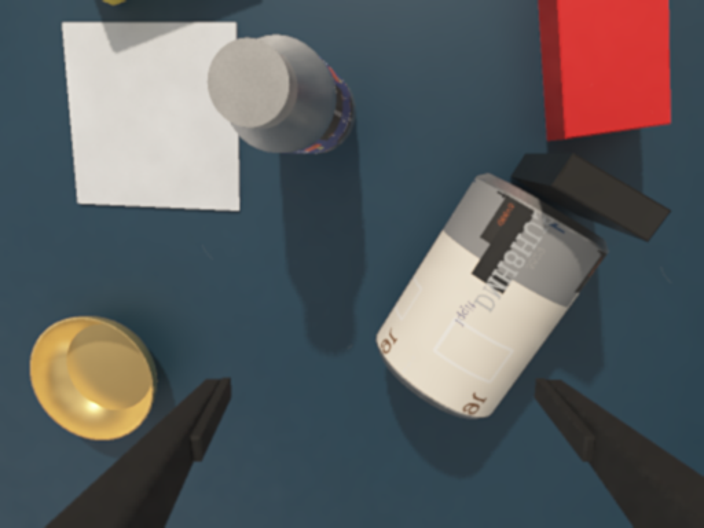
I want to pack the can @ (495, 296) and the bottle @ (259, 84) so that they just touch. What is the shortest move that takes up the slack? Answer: 0.072m
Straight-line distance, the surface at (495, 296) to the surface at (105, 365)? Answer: 0.264m
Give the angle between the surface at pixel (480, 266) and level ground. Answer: 28 deg
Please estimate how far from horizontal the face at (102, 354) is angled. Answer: 0 deg
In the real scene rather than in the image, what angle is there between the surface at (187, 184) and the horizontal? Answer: 0 deg
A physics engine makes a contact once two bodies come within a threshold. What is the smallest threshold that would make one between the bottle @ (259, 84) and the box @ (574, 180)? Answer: 0.095m
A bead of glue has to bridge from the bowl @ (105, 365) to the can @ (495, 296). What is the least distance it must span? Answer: 0.147m
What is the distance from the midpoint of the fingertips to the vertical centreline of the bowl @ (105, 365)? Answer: 0.213m
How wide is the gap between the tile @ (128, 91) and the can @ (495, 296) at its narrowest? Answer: 0.114m
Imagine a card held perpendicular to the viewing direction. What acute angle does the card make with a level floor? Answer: 14 deg
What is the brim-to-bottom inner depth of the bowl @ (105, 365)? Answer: 0.020m
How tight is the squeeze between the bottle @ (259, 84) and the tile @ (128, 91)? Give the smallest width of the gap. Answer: 0.023m
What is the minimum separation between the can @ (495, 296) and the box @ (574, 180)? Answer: 0.006m
